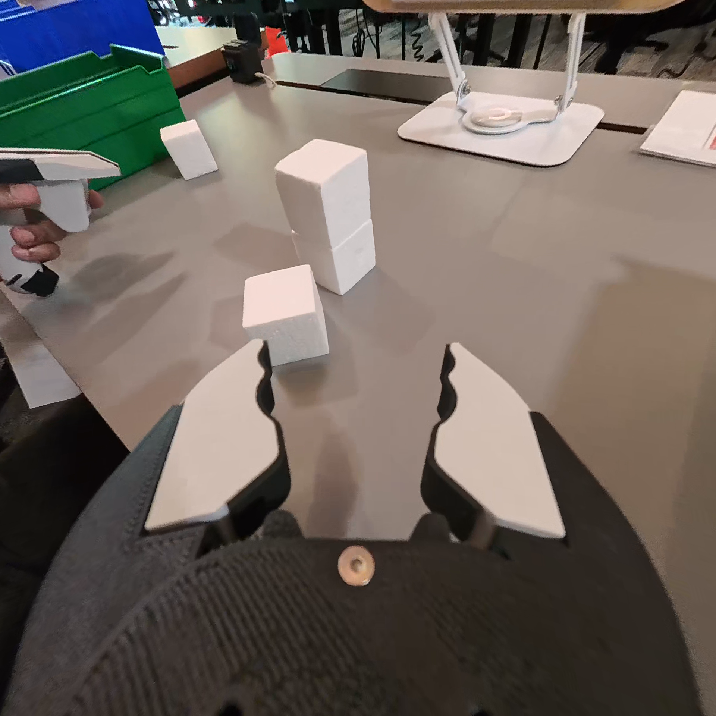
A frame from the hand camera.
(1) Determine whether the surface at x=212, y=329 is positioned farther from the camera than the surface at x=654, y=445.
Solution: Yep
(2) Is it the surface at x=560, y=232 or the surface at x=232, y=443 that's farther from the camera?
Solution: The surface at x=560, y=232
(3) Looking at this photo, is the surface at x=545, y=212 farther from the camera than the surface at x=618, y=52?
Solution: Nope
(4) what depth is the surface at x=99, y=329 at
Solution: 281 millimetres
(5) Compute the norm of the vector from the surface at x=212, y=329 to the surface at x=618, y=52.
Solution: 2274 millimetres
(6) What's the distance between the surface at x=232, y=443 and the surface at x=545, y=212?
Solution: 351 millimetres
